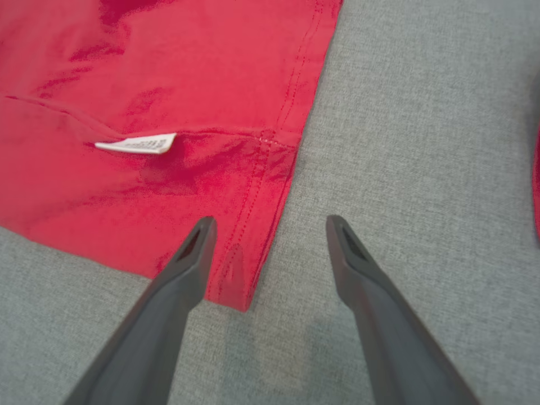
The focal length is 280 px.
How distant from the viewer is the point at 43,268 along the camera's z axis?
150 mm

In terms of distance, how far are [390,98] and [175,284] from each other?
0.495 ft

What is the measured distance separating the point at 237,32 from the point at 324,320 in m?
0.182

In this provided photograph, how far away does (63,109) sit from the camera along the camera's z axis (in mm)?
163

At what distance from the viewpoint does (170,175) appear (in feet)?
0.469

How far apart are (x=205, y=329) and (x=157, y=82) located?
0.486 ft

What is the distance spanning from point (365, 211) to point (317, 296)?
47 mm

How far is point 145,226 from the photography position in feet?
0.465

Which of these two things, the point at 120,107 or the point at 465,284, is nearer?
the point at 465,284

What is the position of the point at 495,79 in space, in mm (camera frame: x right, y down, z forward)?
(128, -70, 156)

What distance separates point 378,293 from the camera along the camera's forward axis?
0.074 m

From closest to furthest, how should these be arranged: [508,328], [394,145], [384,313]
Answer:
[384,313]
[508,328]
[394,145]

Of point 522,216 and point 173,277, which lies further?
point 522,216

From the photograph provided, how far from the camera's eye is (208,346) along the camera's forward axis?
12.8cm

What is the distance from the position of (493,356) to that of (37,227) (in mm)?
233

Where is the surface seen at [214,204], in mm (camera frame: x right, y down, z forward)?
(-28, 1, 141)

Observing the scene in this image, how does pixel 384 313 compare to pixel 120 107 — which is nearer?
pixel 384 313

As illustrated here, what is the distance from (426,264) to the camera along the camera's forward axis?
0.127 m

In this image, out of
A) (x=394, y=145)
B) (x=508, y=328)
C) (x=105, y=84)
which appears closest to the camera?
(x=508, y=328)

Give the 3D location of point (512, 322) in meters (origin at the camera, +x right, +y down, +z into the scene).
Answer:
(0.103, 0.051, 0.117)

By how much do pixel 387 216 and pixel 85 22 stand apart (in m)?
0.243

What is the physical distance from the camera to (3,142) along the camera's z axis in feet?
0.562

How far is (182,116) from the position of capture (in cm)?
16.4
